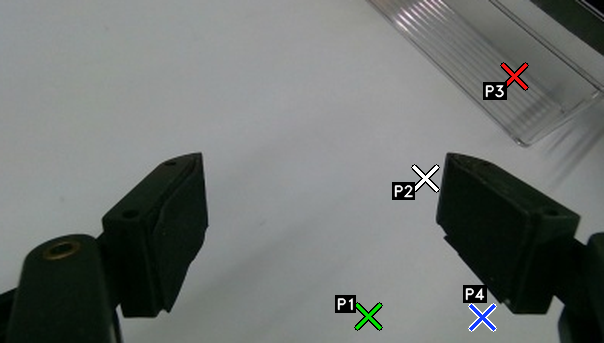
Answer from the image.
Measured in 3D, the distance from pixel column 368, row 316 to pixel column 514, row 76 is twenty-nine centimetres.
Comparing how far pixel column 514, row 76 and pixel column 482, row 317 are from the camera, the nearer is pixel column 482, row 317.
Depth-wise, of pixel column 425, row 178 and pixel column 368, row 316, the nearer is pixel column 368, row 316.
